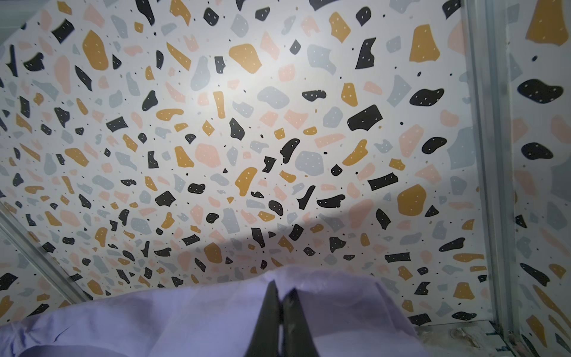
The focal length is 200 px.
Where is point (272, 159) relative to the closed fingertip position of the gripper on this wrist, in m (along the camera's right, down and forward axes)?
(-0.017, -0.083, 0.323)

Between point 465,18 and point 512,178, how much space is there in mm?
245

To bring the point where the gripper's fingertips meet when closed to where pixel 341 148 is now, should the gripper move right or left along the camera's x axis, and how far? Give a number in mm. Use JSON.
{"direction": "right", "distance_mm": 118}

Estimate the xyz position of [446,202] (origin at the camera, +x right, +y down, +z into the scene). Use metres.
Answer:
(0.323, 0.047, 0.390)

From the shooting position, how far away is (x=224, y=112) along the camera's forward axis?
0.397 meters

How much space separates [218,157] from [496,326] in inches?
28.40

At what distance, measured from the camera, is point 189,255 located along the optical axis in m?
0.565

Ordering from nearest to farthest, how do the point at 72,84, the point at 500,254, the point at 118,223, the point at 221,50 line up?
the point at 221,50, the point at 500,254, the point at 72,84, the point at 118,223

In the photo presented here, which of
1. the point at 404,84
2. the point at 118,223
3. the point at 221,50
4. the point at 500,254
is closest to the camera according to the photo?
the point at 404,84

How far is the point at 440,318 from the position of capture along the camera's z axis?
0.493m

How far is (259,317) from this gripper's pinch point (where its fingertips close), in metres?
0.024

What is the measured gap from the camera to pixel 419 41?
0.307 metres

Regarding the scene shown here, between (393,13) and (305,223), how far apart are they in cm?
38.5

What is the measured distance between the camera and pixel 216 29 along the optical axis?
346mm

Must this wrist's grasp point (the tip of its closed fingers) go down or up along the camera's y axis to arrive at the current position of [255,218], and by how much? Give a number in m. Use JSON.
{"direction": "down", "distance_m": 0.043}

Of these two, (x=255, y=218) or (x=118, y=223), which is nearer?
(x=255, y=218)

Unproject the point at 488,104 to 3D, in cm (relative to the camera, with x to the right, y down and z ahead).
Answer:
(31.4, -10.3, 30.4)

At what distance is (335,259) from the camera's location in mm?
486

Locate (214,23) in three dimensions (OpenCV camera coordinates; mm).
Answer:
(-113, -246, 343)

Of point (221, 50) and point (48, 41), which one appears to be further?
point (48, 41)

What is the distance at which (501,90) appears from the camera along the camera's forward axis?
0.290 meters

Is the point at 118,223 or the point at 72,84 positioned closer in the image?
the point at 72,84

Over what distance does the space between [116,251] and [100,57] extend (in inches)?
19.66

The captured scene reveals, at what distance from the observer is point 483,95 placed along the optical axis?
0.991 ft

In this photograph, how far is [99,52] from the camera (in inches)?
15.60

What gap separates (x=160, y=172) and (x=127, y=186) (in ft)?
0.363

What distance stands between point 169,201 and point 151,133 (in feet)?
0.526
